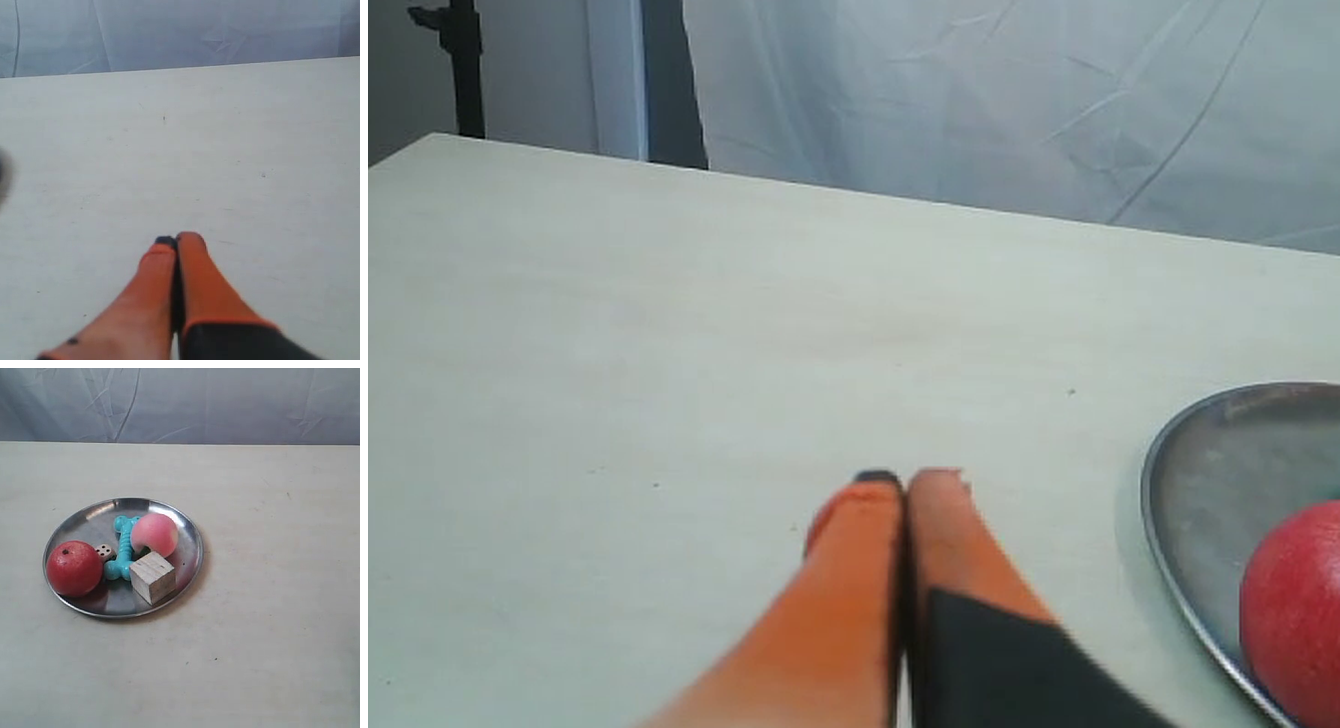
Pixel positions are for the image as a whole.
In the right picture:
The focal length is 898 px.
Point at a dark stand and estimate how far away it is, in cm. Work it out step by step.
Pixel: (462, 25)
Opposite edges: (413, 21), (479, 15)
Size in pixels = √((479 − 413)² + (21 − 15)²) = 66 px
Actual size ≈ 5.5 cm
Distance = focal length × actual size / size in pixels = 898 × 5.5 / 66 = 74.8 cm
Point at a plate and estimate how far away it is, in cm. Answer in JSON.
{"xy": [1214, 482], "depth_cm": 42.4}
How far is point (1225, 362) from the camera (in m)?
0.526
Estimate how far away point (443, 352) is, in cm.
45.6
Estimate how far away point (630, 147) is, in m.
1.060
